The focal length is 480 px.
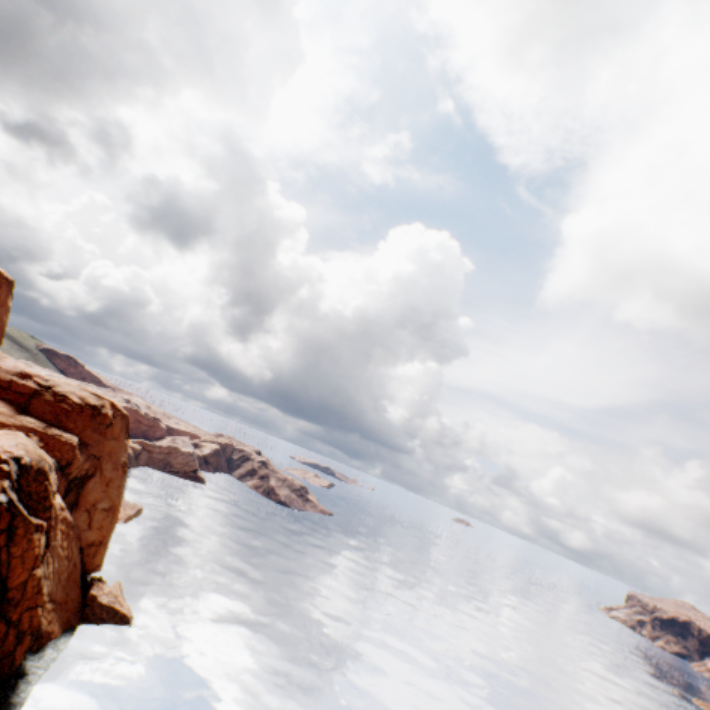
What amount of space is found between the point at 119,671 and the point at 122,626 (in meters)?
7.36

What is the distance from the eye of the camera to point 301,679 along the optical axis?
49300 millimetres

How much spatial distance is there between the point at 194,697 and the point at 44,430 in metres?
28.9

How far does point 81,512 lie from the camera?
162 ft

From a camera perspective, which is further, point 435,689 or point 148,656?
point 435,689

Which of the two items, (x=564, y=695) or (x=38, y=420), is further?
(x=564, y=695)

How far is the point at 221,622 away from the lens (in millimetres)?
54150

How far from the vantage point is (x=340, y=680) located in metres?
52.5

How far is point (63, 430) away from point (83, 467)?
4.43m

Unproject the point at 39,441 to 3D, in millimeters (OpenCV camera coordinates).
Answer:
(-31418, 8749, 44503)

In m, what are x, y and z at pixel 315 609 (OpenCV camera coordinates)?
(-6.25, 38.86, 70.30)

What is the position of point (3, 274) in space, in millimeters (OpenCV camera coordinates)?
(-32118, -7193, 41385)

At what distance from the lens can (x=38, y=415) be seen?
47264mm

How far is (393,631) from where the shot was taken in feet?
248

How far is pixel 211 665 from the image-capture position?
44545 mm

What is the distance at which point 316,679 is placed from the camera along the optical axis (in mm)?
50600

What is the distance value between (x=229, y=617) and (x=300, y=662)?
10.2m

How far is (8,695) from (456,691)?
54.2 meters

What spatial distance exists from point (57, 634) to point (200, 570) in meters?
29.4

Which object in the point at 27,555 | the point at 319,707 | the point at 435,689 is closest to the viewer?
the point at 27,555

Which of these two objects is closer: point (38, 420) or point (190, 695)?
point (190, 695)

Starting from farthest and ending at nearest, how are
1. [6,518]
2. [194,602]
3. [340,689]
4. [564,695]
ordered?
[564,695] > [194,602] > [340,689] > [6,518]

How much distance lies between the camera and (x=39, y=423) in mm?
45806
